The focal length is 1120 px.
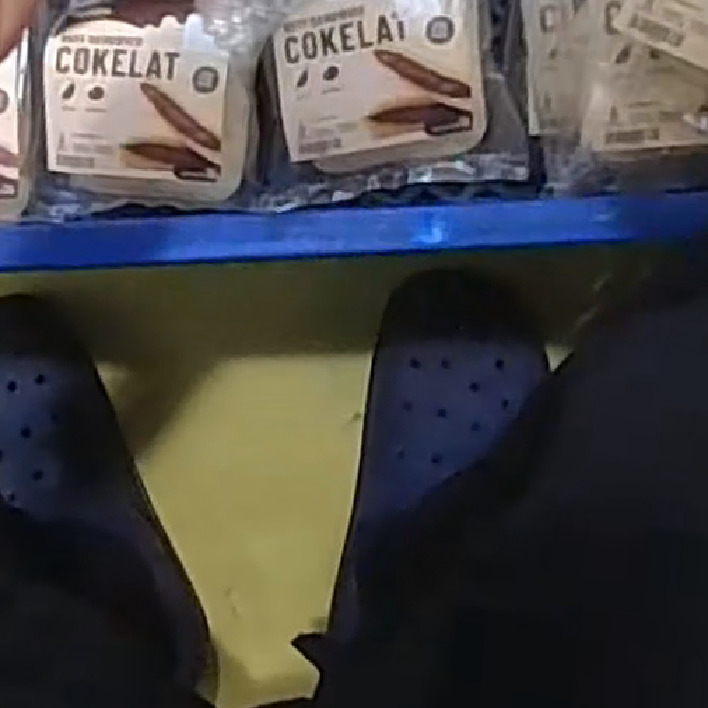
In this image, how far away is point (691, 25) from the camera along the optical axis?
43.1 cm

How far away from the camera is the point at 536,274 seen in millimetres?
644

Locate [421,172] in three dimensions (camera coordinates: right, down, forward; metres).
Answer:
(0.033, -0.089, 0.558)

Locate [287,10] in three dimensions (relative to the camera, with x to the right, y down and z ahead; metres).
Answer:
(-0.031, -0.160, 0.531)

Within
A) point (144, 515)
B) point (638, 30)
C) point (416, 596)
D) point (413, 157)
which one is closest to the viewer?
point (638, 30)

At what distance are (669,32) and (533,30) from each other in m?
0.108

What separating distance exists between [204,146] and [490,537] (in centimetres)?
22.0

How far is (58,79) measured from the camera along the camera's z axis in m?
0.528

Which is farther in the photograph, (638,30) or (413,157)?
(413,157)

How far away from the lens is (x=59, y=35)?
53.1 cm

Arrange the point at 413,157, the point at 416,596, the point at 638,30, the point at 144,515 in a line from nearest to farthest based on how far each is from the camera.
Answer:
the point at 638,30
the point at 416,596
the point at 413,157
the point at 144,515

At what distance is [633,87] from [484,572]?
0.206 metres

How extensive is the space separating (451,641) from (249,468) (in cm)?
28.3

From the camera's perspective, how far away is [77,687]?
452 mm

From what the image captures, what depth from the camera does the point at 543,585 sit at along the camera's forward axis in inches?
18.14

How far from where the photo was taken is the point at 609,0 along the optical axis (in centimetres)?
45.6

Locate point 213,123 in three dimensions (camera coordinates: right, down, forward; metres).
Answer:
(-0.065, -0.105, 0.516)

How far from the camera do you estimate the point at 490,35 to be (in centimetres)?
55.3

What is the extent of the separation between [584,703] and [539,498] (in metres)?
0.083

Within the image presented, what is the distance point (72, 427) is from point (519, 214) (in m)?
0.340

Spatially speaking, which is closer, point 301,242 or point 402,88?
point 301,242

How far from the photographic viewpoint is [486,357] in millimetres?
662
